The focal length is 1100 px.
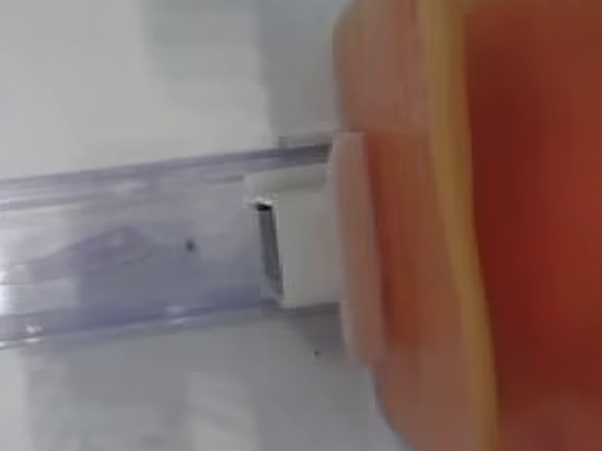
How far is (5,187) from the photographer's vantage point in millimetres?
233

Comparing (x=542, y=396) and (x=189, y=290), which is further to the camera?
(x=189, y=290)

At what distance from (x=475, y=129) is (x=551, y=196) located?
0.024m

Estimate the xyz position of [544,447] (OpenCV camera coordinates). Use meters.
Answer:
(0.042, 0.039, 0.190)

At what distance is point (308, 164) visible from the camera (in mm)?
239

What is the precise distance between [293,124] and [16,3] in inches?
2.45

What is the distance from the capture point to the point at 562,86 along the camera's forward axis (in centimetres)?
16.9

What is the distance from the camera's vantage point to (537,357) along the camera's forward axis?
7.39 inches

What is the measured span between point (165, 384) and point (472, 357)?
4.37 inches

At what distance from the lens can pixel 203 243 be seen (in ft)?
0.779

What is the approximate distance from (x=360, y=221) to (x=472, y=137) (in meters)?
0.026

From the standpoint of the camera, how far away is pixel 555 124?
17.3 cm

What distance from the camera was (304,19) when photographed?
0.236m

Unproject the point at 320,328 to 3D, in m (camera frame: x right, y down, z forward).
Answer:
(0.004, 0.023, 0.243)

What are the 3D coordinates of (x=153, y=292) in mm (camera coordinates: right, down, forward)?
(-32, 15, 238)

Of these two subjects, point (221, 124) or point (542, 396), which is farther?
point (221, 124)

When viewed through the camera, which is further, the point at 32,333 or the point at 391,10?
the point at 32,333

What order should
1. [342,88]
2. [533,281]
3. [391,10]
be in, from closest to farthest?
[391,10], [533,281], [342,88]

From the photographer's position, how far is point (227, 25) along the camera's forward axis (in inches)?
9.25

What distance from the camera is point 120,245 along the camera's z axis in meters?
0.236

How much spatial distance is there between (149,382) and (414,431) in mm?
76

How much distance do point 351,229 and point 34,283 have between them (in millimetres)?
81

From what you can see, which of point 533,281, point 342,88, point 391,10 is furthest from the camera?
point 342,88
